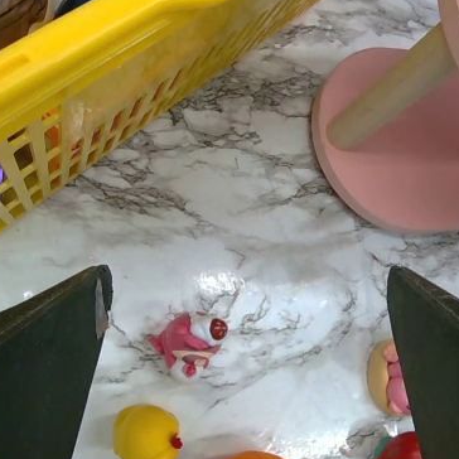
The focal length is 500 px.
(1) On the screen, to get to the yellow duck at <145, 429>, which vertical direction does the yellow basket at <61, 96> need to take?
Solution: down
(2) quick one: does the pink-and-white toy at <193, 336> move right or left to get to the yellow basket at <61, 96>?
Solution: left
(3) In camera depth, does carrying the pink-and-white toy to the yellow basket at <61, 96> take it farther from the lens or closer to the lens?
Solution: closer
(4) Where the pink-and-white toy at <193, 336> currently is, that's where the yellow duck at <145, 429> should go; what's the move in the camera's left/right, up/down and forward/back directions? (Unit: cm) Round it.
Solution: right: 3 / up: 5 / forward: 2
